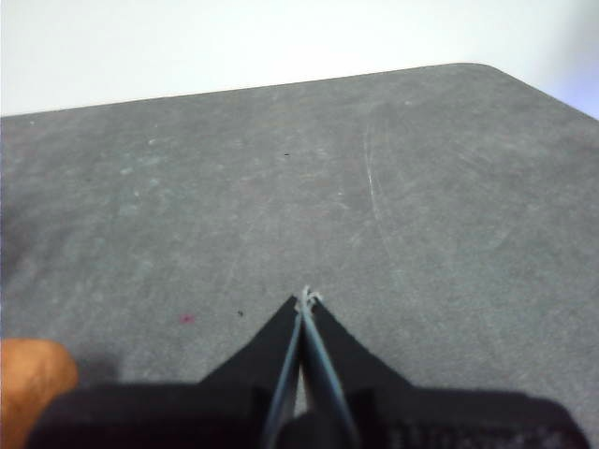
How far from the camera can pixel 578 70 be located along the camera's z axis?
2.495 ft

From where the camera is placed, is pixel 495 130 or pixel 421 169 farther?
pixel 495 130

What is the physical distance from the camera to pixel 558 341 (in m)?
0.257

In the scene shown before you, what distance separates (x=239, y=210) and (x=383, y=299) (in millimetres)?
175

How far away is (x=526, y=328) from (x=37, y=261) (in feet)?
1.249

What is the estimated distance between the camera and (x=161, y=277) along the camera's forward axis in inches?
13.09

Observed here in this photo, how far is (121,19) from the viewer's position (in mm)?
632

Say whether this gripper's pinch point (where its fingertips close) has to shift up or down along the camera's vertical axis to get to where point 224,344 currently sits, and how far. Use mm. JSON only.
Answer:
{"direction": "down", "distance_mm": 53}

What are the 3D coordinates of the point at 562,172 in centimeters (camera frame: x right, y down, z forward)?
(25.4, -5.0, 42.1)

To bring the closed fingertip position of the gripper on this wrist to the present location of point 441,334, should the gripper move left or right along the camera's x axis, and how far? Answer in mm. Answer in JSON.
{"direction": "right", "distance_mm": 85}

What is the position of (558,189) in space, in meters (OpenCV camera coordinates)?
(0.234, -0.032, 0.395)

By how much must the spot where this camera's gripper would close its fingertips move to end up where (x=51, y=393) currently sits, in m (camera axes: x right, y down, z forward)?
(-0.128, 0.059, 0.078)

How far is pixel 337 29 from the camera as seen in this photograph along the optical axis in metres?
0.678

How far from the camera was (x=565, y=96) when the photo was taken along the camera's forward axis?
78.8 cm

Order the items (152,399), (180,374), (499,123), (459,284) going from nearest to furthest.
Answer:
(152,399), (180,374), (459,284), (499,123)

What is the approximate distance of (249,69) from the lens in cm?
70.1

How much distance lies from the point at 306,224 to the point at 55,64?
543 mm

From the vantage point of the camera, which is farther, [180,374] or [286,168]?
[286,168]

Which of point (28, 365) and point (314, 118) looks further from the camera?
point (314, 118)

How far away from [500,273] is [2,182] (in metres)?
0.534

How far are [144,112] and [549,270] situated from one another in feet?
1.964

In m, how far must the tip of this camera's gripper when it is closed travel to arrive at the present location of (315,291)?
0.176

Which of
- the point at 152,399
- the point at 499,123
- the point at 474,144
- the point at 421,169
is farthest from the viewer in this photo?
the point at 499,123

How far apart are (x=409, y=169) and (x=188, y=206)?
23.2 cm

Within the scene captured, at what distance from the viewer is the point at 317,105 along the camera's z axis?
0.641 meters

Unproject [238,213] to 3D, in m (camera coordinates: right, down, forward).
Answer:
(-0.066, -0.009, 0.402)

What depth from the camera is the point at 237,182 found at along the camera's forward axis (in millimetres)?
454
